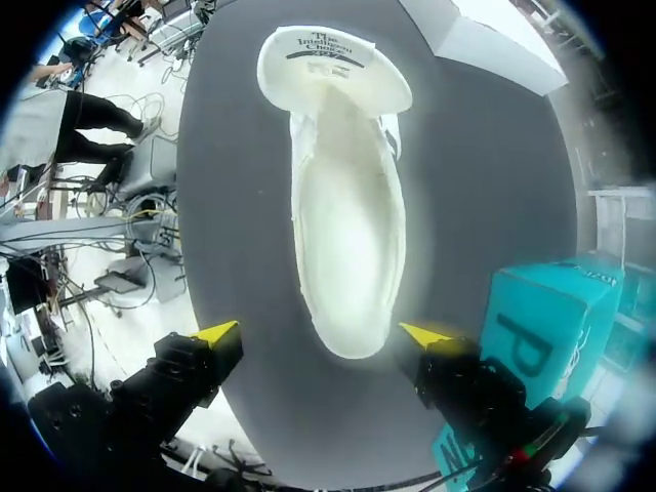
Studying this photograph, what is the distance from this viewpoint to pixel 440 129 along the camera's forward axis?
0.662 ft

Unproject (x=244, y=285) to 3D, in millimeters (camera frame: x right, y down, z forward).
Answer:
(-89, 44, 237)

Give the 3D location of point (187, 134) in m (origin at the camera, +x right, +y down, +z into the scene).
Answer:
(-0.180, -0.150, 0.220)

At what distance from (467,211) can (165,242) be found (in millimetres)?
1124

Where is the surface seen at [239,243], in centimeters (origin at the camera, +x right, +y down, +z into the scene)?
(-9.2, -0.4, 23.1)

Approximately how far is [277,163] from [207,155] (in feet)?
0.310

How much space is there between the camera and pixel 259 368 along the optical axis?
0.822ft

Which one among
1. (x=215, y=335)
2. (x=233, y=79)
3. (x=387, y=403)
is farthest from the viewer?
(x=387, y=403)

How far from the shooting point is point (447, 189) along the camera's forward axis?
21.0 centimetres

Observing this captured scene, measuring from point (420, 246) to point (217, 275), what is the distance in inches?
9.31

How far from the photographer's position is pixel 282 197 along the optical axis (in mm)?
222

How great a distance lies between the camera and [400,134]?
8.13 inches

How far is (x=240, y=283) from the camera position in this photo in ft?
0.777

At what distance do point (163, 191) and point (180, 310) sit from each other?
708mm

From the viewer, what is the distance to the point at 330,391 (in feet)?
0.816

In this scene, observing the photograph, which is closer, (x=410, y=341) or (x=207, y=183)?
(x=410, y=341)

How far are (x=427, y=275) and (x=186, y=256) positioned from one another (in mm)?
295

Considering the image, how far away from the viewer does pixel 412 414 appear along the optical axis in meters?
0.250

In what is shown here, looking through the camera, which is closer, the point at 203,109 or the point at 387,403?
the point at 203,109

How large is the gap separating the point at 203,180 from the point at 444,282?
31.2 centimetres

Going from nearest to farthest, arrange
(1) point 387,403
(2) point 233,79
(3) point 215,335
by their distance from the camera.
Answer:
(3) point 215,335 → (2) point 233,79 → (1) point 387,403

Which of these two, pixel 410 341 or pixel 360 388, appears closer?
pixel 410 341

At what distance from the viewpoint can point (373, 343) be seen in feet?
0.402
